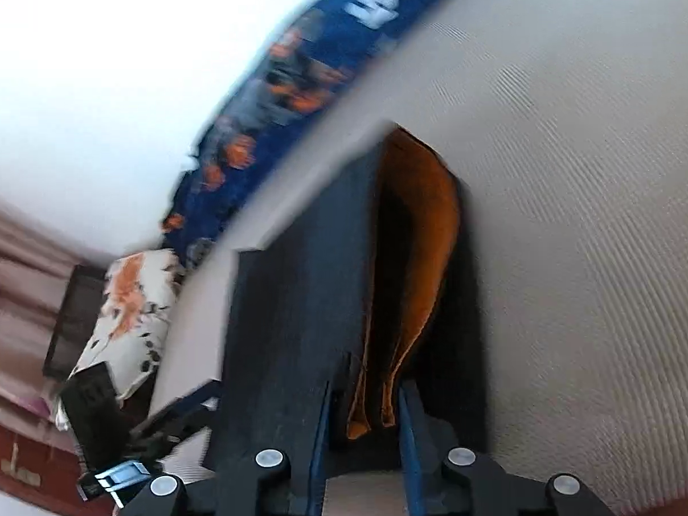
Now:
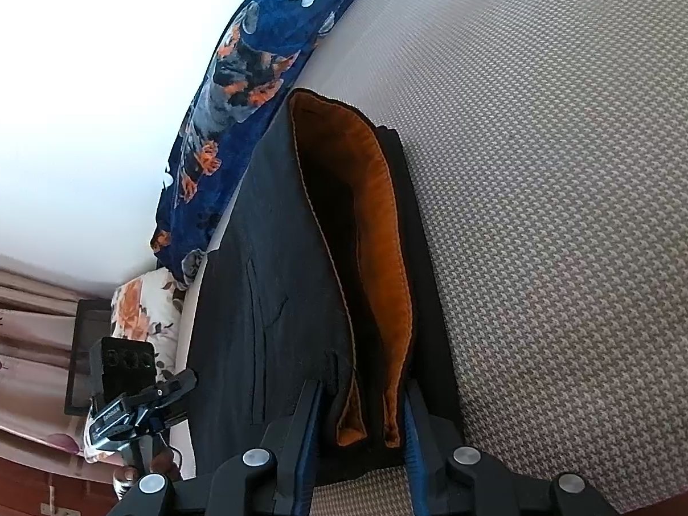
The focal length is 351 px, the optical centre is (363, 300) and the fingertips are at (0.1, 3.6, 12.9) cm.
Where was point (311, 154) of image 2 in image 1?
[388, 183]
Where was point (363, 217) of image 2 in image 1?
[422, 248]
